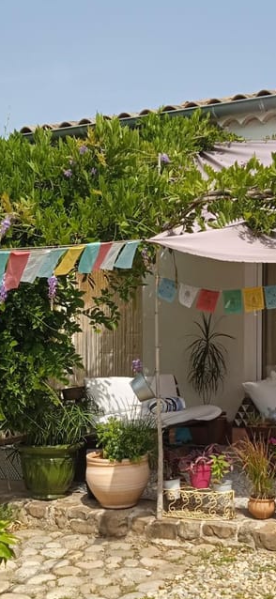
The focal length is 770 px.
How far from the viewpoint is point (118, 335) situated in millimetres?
8928

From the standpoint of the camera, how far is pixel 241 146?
7466 mm

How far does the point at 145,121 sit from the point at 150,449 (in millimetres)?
3051

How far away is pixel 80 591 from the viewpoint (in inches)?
190

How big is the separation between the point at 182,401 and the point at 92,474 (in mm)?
2304

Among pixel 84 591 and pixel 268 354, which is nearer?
pixel 84 591

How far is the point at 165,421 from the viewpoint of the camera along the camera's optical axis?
7.62 m

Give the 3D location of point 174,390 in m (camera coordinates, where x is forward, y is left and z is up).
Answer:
(8.56, -0.40, -1.01)

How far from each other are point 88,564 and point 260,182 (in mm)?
2903

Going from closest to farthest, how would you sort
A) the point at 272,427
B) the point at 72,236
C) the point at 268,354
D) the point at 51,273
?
the point at 51,273 < the point at 72,236 < the point at 272,427 < the point at 268,354

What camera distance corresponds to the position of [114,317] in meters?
6.63

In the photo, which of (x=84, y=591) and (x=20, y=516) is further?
(x=20, y=516)

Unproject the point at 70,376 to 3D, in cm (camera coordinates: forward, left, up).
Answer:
(864, 75, -86)

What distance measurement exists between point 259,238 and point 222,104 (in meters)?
2.25

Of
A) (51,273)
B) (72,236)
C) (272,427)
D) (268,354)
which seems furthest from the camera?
(268,354)

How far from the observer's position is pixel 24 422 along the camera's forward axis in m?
6.46

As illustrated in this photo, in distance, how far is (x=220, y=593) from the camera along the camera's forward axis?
4.59m

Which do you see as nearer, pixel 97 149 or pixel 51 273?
pixel 51 273

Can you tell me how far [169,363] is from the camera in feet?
29.7

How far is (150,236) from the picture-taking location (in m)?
5.75

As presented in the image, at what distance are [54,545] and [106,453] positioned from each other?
2.65ft

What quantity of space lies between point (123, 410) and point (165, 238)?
95.5 inches

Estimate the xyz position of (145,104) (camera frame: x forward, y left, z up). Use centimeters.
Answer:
(802, -8, 197)
